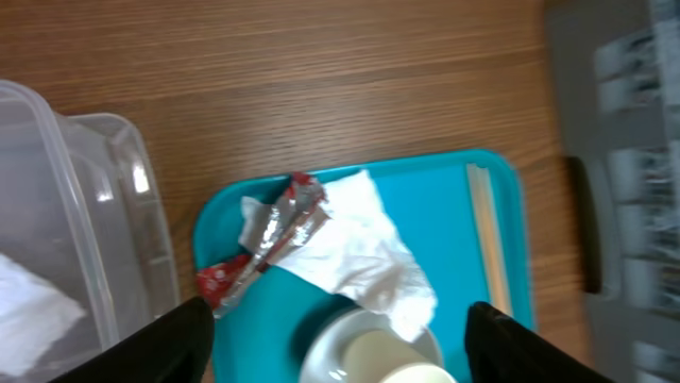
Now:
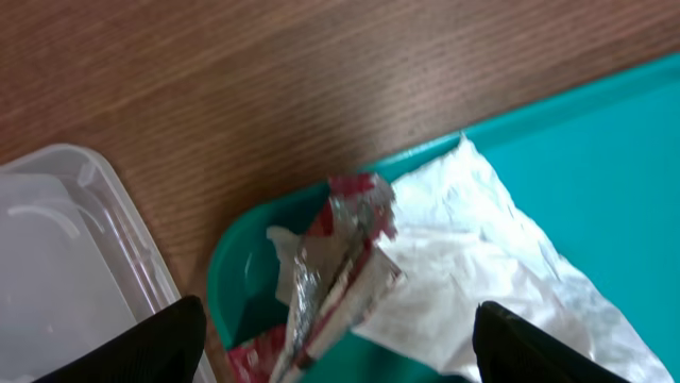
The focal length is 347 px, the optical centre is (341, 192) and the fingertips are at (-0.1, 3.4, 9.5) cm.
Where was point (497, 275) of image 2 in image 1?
[368, 245]
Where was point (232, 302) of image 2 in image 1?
[207, 241]
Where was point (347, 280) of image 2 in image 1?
[300, 221]
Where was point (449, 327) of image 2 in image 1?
[340, 268]
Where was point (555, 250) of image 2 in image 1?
[399, 238]
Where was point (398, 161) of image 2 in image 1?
[328, 173]
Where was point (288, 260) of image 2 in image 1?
[252, 217]
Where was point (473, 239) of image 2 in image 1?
[359, 225]
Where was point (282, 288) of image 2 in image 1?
[243, 235]
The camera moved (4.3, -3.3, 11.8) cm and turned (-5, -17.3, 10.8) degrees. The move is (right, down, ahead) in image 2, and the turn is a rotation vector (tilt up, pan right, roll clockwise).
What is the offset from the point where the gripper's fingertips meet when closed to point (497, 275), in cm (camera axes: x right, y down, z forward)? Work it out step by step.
In image 1: (368, 245)
Lens distortion: small
With the camera's turn undone = (368, 245) rotated by (5, 17.3, -10.8) degrees = (486, 200)
Shift in y = 200 - 275 = -75 px
Pixels from centre = 200 - 192 = 8 px
Depth = (focal length * move down - pixels from centre * move ahead) / shift = (347 * (-3.3) - 8 * 11.8) / (-75) = (-1145.1 - 94.4) / (-75) = -1239.5 / (-75) = 16.5 cm
Right of the camera = (x - centre x) * depth / focal length = (497 - 341) * 16.5 / 347 = 7.4 cm
Down from the camera = (y - centre y) * depth / focal length = (275 - 192) * 16.5 / 347 = 3.9 cm
Offset = (right, down, depth) - fingertips = (7.4, 3.9, 16.5) - (-0.1, 3.4, 9.5) = (7.5, 0.5, 7.0) cm
Between the fingers? no
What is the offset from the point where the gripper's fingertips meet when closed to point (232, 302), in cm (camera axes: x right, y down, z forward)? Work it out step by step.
In image 1: (207, 241)
Lens distortion: small
With the camera's turn undone = (207, 241) rotated by (5, 17.3, -10.8) degrees = (326, 221)
Shift in x = 326 - 232 = 94 px
Pixels from centre = 326 - 341 = -15 px
Depth = (focal length * move right - pixels from centre * move ahead) / shift = (347 * 4.3 - (-15) * 11.8) / 94 = (1492.1 - (-177)) / 94 = 1669.1 / 94 = 17.8 cm
Right of the camera = (x - centre x) * depth / focal length = (232 - 341) * 17.8 / 347 = -5.6 cm
Down from the camera = (y - centre y) * depth / focal length = (302 - 192) * 17.8 / 347 = 5.6 cm
Offset = (right, down, depth) - fingertips = (-5.6, 5.6, 17.8) - (-0.1, 3.4, 9.5) = (-5.5, 2.2, 8.3) cm
Between the fingers? no
